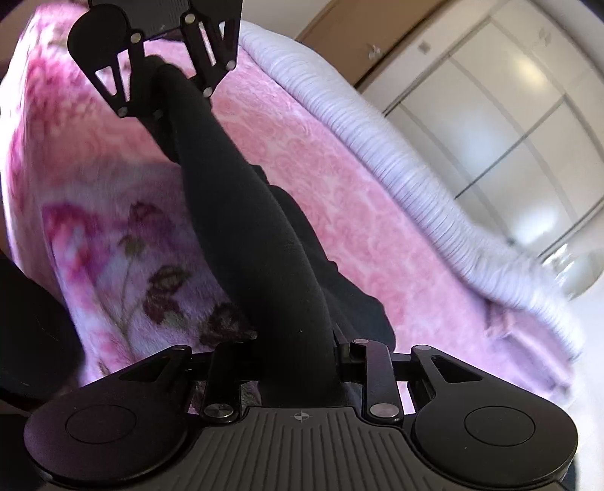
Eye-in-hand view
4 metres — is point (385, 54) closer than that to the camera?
yes
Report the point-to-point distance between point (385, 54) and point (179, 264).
They're about 2.26 metres apart.
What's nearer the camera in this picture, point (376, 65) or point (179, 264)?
Going with point (179, 264).
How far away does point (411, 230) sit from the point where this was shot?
I'd estimate 0.75 metres.
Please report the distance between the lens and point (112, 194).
0.21 metres.
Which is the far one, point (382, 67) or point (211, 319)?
It would be point (382, 67).
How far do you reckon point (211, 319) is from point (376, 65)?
About 2.29 metres.
